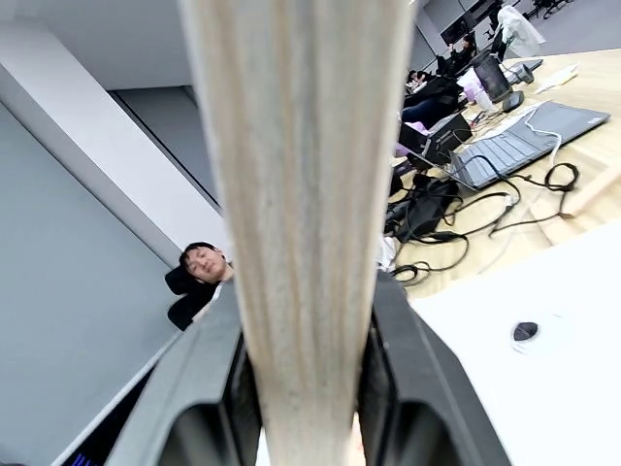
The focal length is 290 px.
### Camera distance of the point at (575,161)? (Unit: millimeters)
502

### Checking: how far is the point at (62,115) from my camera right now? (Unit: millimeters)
1543

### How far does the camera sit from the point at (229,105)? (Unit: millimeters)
43

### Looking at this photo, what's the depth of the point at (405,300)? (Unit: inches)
2.9

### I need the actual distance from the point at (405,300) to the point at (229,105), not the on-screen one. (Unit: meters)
0.057

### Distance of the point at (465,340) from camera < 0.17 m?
No.

